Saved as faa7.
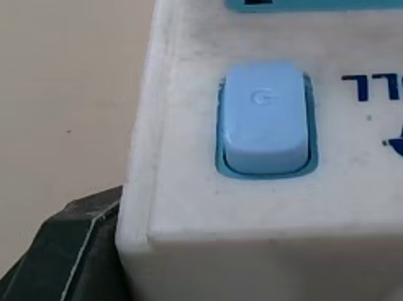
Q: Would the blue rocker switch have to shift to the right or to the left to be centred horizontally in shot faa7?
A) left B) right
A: A
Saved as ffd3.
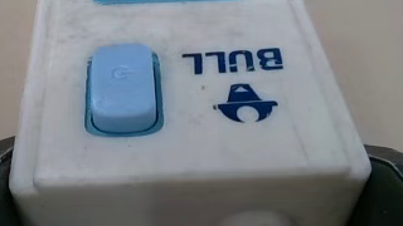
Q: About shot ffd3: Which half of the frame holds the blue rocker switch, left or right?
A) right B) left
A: B
